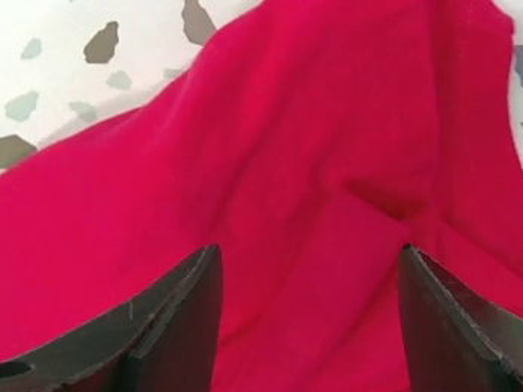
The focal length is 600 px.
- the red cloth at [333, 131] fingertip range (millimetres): 64
